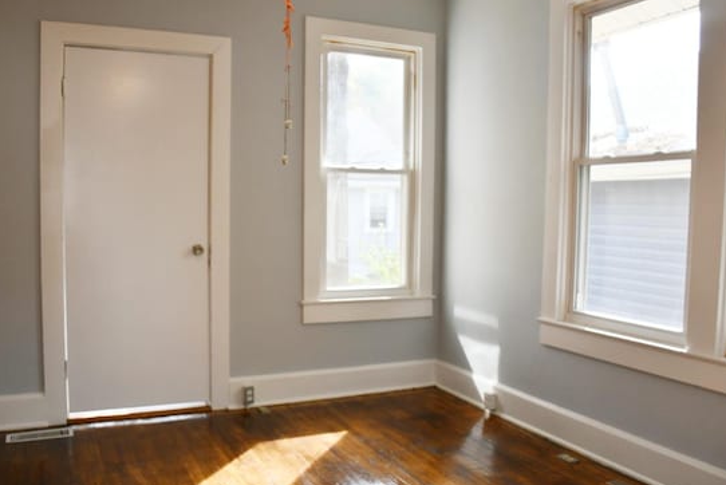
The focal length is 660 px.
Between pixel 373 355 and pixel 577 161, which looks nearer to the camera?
pixel 577 161

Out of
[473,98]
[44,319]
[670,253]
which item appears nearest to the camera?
[670,253]

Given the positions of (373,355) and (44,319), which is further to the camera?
(373,355)

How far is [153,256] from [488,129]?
2.12 m

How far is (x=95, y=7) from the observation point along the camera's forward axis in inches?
138

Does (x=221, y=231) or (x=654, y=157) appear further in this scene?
(x=221, y=231)

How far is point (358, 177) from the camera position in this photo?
13.9 feet

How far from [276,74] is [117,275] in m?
1.51

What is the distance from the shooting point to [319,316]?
4109 millimetres

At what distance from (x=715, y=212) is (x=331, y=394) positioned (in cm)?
244

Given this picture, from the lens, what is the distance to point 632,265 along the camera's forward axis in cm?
312

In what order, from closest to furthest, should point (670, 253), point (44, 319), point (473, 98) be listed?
point (670, 253) → point (44, 319) → point (473, 98)

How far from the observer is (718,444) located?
8.81 feet

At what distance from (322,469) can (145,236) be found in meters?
1.64

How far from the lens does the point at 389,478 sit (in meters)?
2.95

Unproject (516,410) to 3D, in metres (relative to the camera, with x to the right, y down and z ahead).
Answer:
(0.86, 0.95, 3.73)

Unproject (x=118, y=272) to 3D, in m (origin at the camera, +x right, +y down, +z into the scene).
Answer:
(-1.37, 0.17, 3.63)

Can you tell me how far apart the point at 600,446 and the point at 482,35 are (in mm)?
2439

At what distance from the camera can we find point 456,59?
4309 millimetres

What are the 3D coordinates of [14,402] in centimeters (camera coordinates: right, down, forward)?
(-186, 85, 342)

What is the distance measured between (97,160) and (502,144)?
2.31 metres

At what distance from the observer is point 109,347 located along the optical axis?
3.63m

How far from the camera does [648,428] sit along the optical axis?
2975 mm
